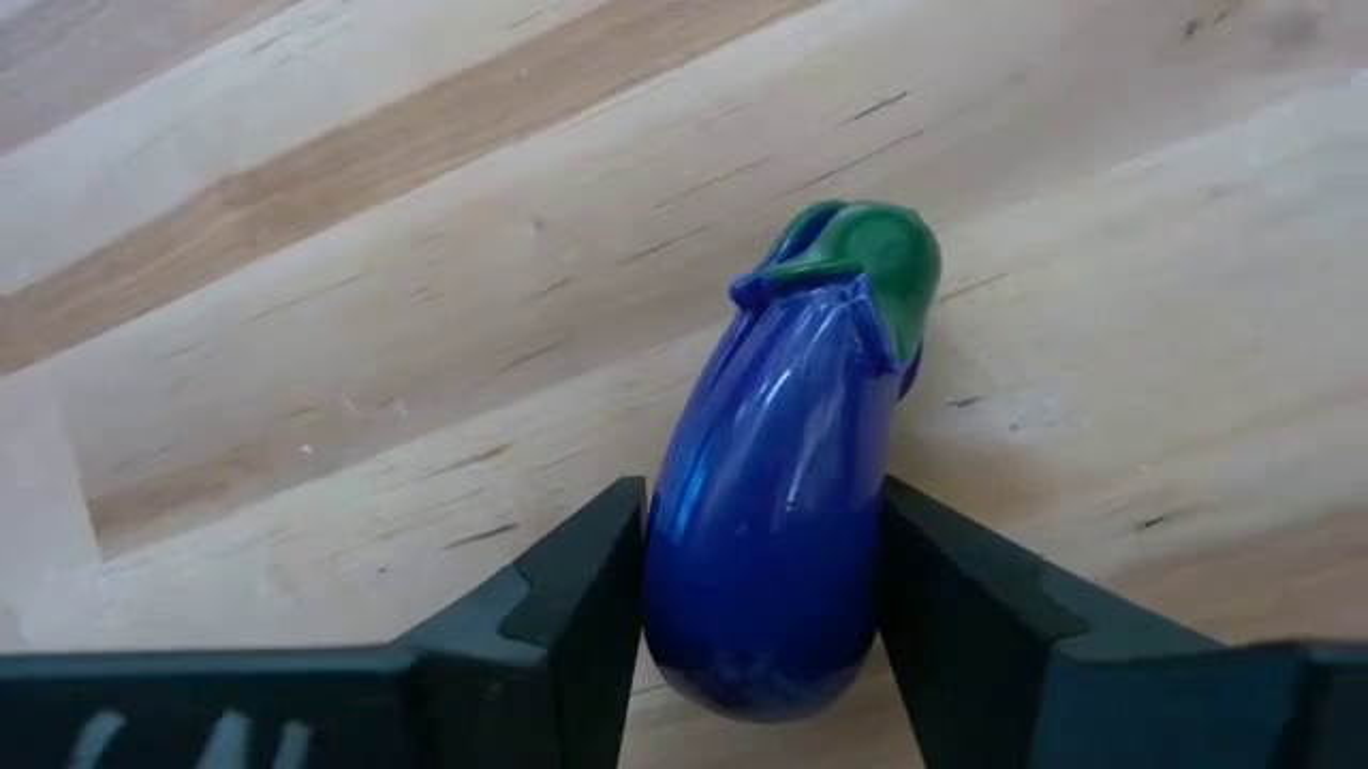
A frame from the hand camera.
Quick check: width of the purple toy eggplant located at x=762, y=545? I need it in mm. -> Around 27 mm
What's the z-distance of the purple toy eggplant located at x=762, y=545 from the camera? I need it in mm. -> Around 83 mm
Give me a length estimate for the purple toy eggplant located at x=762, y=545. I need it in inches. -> Around 2.8 in
